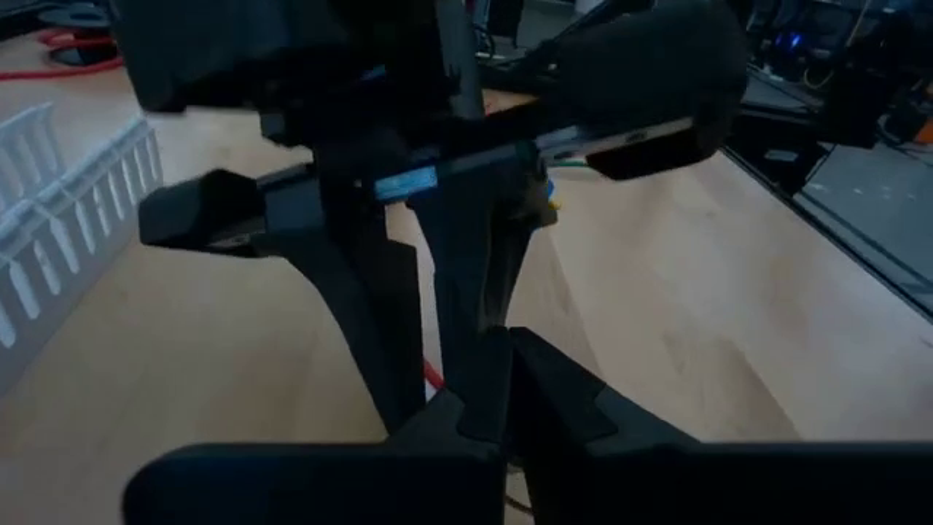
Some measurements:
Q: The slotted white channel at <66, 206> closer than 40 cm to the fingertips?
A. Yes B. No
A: A
